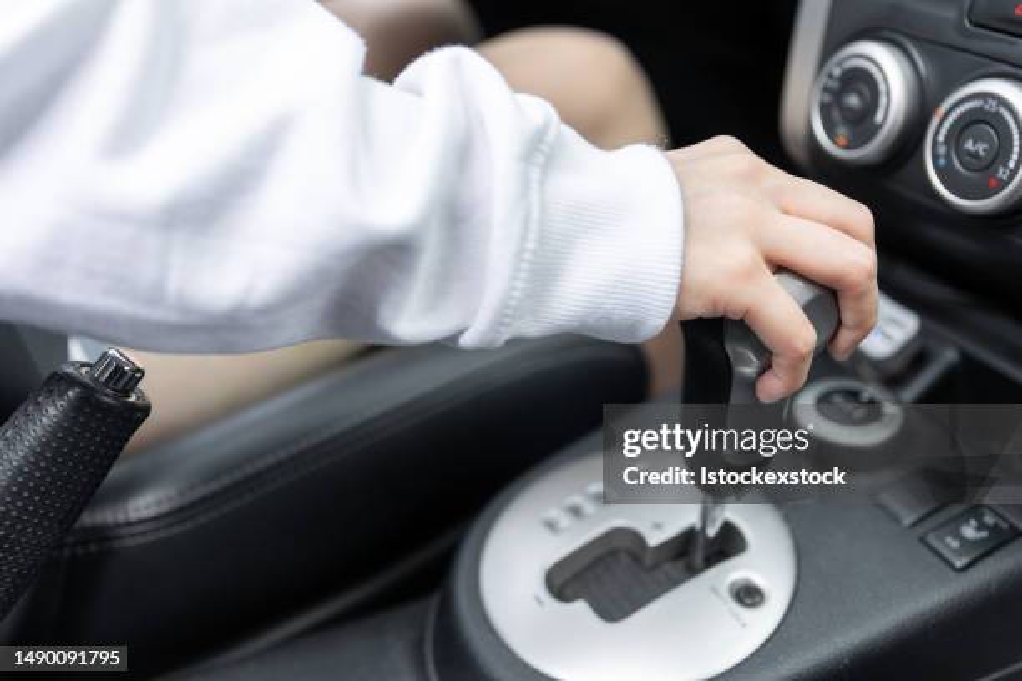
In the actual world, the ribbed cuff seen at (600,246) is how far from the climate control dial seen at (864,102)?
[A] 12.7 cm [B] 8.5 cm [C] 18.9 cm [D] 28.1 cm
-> C
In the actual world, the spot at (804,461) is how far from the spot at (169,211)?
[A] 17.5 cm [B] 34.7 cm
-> B
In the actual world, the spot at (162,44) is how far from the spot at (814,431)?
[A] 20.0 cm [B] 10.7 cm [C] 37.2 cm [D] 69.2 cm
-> C
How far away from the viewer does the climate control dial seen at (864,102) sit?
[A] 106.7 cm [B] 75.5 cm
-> B
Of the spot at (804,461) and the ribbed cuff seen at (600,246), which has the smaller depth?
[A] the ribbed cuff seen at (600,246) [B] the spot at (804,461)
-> A
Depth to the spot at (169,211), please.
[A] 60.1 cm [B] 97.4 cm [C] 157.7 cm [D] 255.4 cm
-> A
